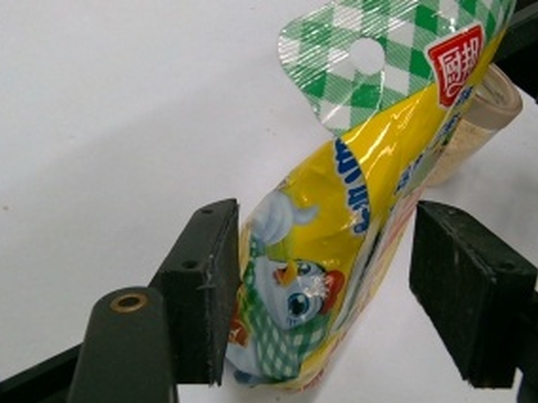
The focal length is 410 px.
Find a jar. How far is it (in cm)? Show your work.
Location: (502, 110)
Edge pixels: (446, 180), (510, 80)
Apparent size = sqrt((510 - 446)^2 + (180 - 80)^2) = 119 px
Real size ≈ 9.4 cm
Depth = focal length * real size / apparent size = 410 * 9.4 / 119 = 32.4 cm
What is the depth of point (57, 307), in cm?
19.8
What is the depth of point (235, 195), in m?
0.279
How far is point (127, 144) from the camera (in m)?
0.267
